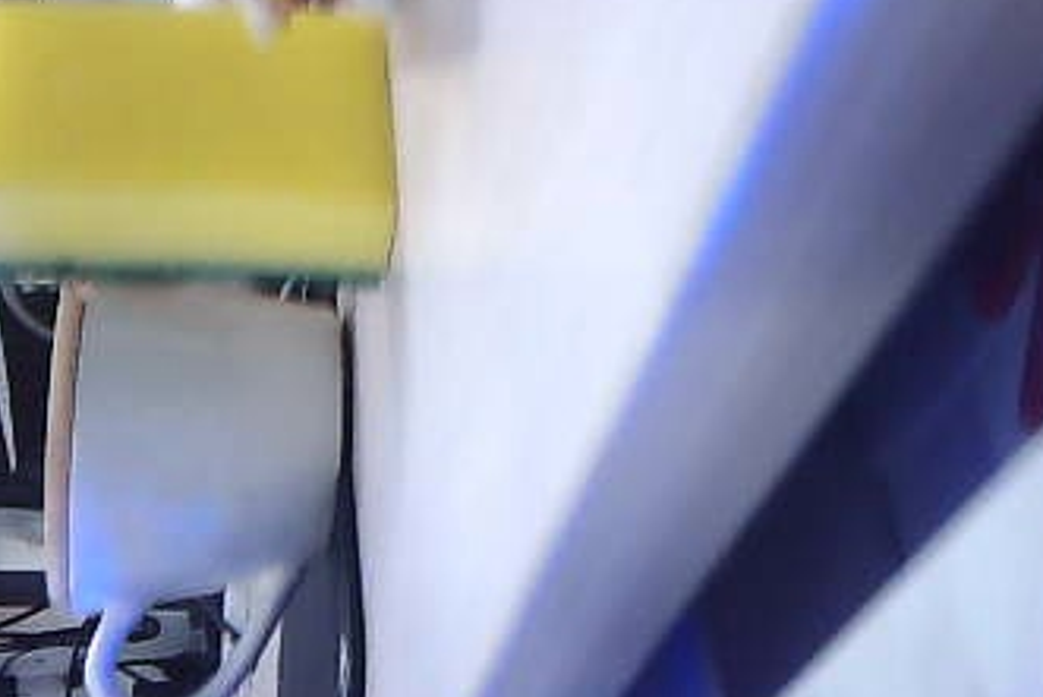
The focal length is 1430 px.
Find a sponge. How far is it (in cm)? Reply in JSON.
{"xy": [118, 140], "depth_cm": 32.4}
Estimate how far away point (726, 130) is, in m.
0.12
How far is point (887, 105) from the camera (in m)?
0.11
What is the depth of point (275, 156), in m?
0.33
